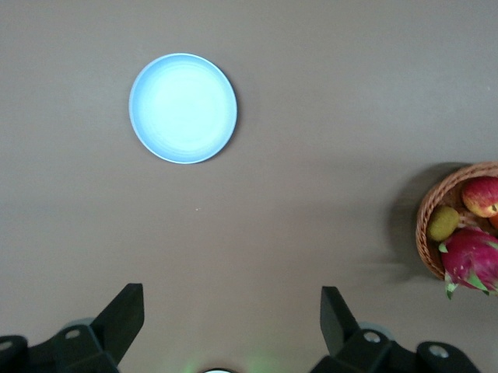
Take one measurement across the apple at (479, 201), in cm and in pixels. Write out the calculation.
Physical size ≈ 7.1 cm
Opposite edges: (479, 176), (479, 216)
Size in pixels = 216 − 176 = 40 px
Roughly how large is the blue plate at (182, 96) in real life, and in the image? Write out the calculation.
Physical size ≈ 19.8 cm
Opposite edges: (183, 54), (183, 163)
Size in pixels = 163 − 54 = 109 px
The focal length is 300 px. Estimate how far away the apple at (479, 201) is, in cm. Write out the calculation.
Depth = focal length × physical size ÷ size in pixels = 300 × 7.1 ÷ 40 = 53.2 cm
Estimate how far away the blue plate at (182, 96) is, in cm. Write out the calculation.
Depth = focal length × physical size ÷ size in pixels = 300 × 19.8 ÷ 109 = 54.5 cm
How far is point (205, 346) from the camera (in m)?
0.686
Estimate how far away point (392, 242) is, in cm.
62.1
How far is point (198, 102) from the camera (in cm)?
56.4
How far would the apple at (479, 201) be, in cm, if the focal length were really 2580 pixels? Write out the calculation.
Depth = focal length × physical size ÷ size in pixels = 2580 × 7.1 ÷ 40 = 457.9 cm
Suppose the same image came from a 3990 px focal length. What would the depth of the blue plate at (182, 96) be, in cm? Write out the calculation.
Depth = focal length × physical size ÷ size in pixels = 3990 × 19.8 ÷ 109 = 724.8 cm
